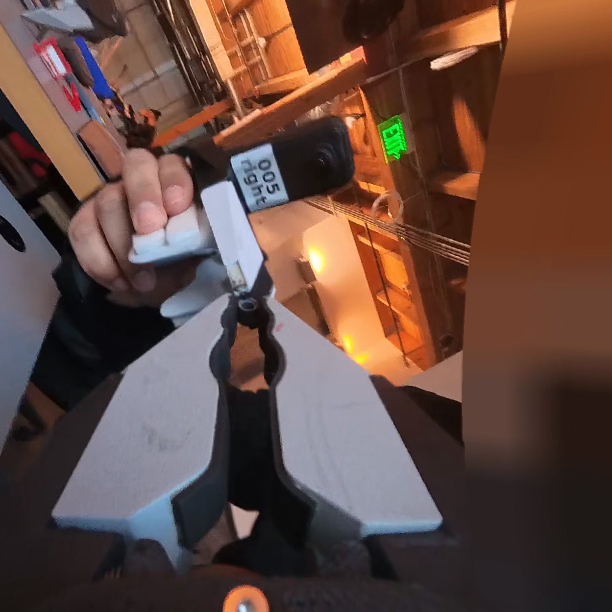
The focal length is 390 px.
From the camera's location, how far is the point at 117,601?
4.5 centimetres

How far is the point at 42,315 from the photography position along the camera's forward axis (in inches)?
10.79

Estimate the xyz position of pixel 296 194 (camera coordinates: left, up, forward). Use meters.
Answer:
(0.008, 0.076, 0.283)

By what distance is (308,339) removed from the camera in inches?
4.26

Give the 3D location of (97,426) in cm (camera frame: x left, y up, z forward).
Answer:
(4.3, -2.5, 7.4)

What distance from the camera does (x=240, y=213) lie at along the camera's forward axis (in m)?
0.173

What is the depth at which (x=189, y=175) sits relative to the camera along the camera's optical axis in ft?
0.681

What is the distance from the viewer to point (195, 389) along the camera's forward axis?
0.086 m

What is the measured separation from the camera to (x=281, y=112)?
3629mm

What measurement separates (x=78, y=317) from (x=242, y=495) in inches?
9.41

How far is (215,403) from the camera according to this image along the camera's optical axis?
0.083 metres

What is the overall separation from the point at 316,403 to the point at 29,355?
0.755 feet

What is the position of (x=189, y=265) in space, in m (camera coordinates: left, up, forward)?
(0.073, 0.025, 0.241)

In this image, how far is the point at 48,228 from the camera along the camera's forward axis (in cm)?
46.6
